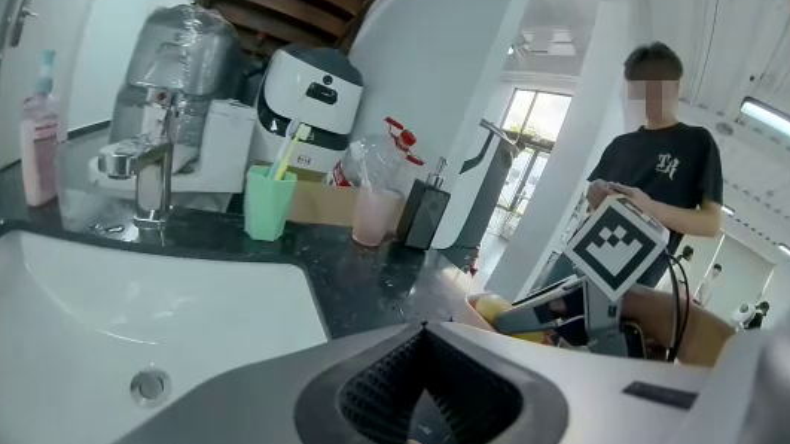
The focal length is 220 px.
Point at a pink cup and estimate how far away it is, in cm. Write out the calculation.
Position in the image: (375, 212)
Endpoints: (354, 214), (392, 222)
Size in the image = sqrt((392 - 354)^2 + (222 - 214)^2) = 39 px
Real size ≈ 6.9 cm
Distance from the camera = focal length * real size / size in the image = 220 * 6.9 / 39 = 38.9 cm
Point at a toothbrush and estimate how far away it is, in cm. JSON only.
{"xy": [302, 134], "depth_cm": 31.8}
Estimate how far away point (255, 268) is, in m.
0.24
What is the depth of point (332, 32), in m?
1.57
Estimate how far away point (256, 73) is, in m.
1.40
